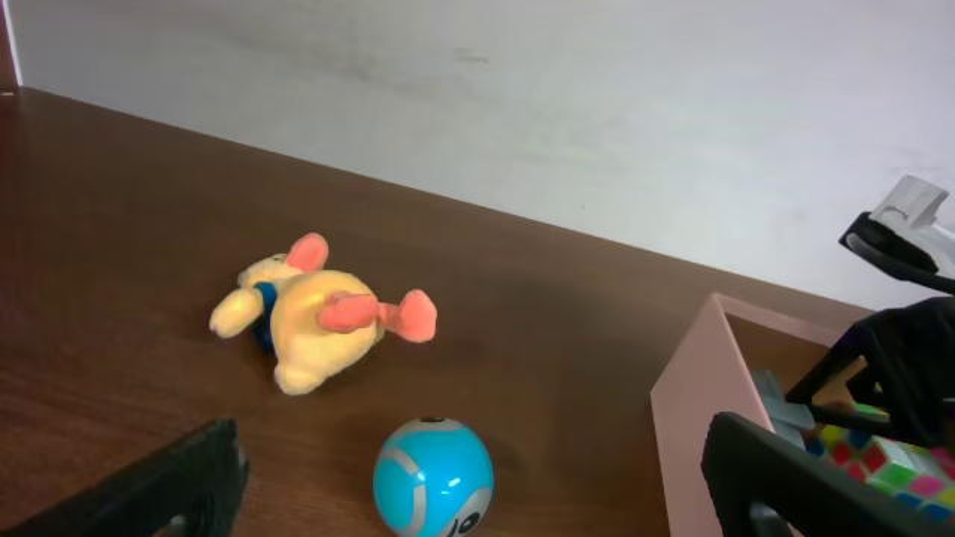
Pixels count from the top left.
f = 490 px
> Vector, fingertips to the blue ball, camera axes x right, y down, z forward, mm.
(-20, 55, 121)
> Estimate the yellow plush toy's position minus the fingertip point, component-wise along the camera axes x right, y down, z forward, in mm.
(-85, -10, 160)
